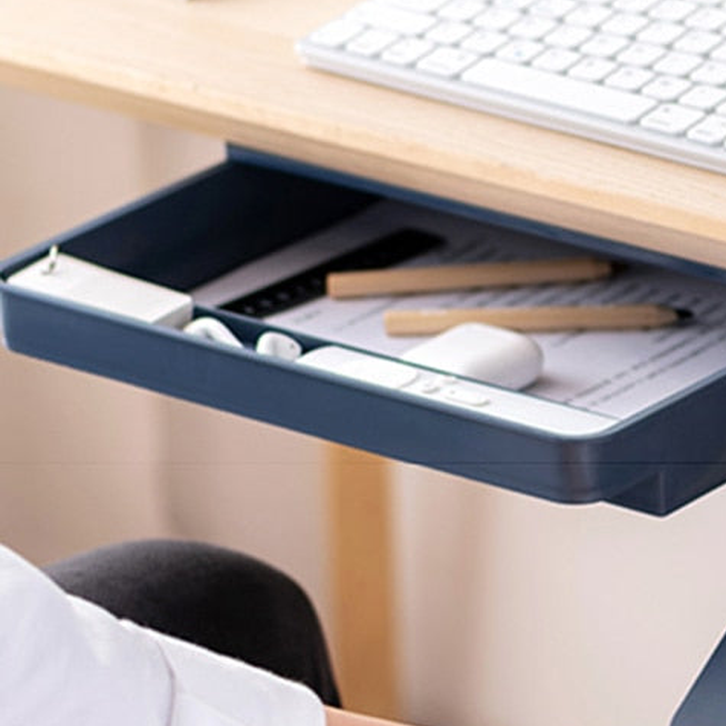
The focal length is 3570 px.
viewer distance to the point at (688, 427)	1.29 meters.
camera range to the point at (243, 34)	1.45 meters.
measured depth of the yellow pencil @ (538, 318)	1.42 meters.
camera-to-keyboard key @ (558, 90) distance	1.38 meters.
